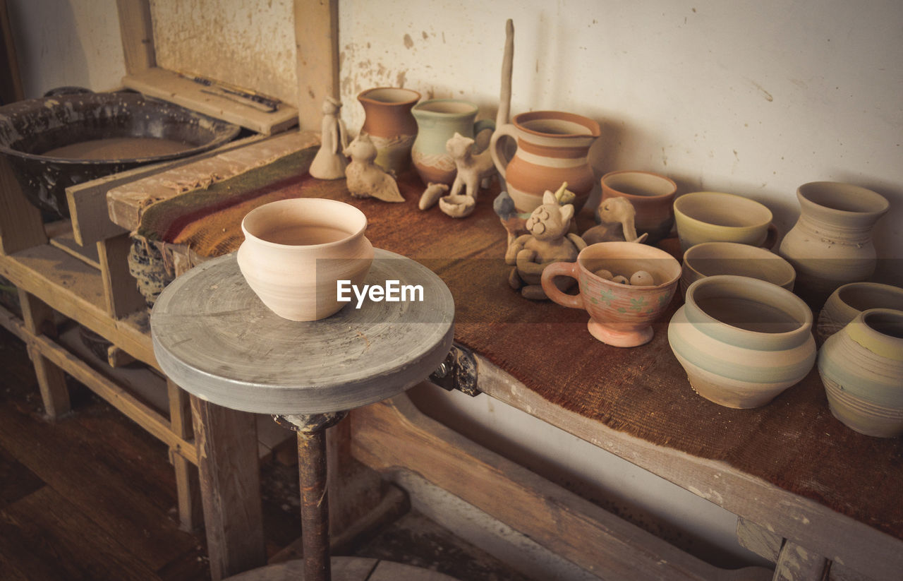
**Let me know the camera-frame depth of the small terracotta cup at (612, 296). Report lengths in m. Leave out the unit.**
1.015

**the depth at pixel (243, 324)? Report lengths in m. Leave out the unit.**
0.946

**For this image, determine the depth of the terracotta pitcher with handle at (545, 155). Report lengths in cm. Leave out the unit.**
123.1

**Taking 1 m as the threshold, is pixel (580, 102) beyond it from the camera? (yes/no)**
yes

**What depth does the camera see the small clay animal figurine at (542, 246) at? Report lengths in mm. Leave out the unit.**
1120

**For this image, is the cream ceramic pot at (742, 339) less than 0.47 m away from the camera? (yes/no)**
no

